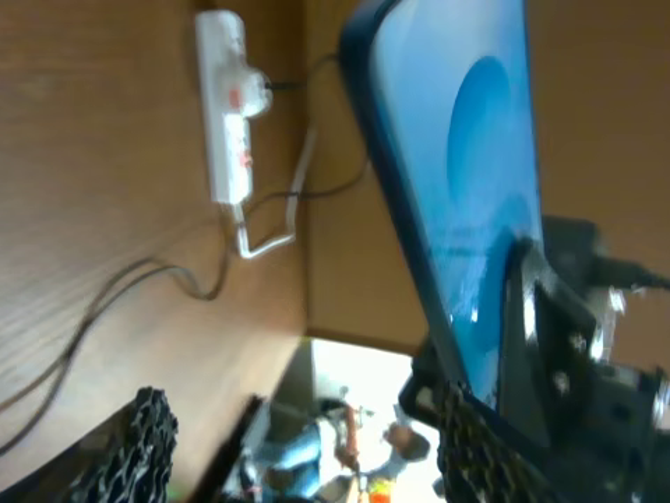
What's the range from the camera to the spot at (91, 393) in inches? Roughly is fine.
14
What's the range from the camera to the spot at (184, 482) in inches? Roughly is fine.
20
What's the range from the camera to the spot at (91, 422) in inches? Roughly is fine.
14
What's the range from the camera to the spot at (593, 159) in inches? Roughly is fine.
31
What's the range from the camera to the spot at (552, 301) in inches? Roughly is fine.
7
